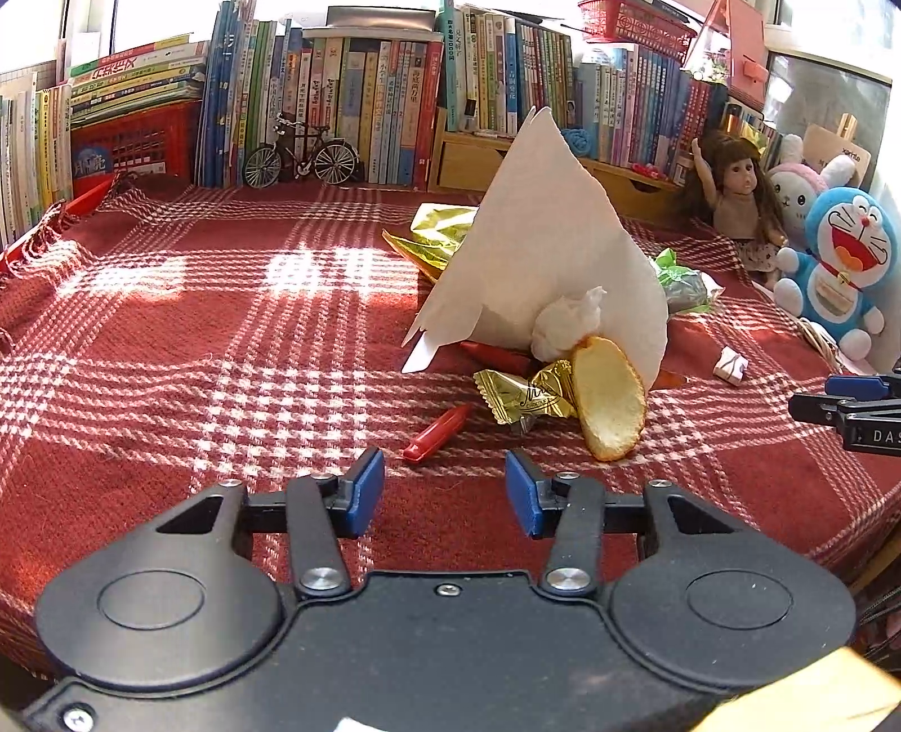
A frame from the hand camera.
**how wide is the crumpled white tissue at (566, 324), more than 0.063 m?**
nope

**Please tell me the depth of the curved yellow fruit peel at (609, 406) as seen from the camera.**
about 0.227 m

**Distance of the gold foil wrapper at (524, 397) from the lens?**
about 0.215 m

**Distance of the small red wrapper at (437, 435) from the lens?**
about 0.198 m

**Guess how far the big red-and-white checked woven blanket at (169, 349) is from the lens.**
about 0.223 m

